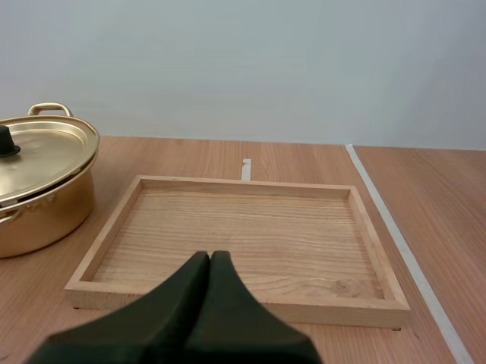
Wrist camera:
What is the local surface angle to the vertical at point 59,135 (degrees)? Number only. 85
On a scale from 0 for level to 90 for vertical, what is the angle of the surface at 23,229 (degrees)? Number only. 78
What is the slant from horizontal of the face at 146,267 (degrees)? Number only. 0
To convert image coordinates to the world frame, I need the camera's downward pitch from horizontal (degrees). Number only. 35
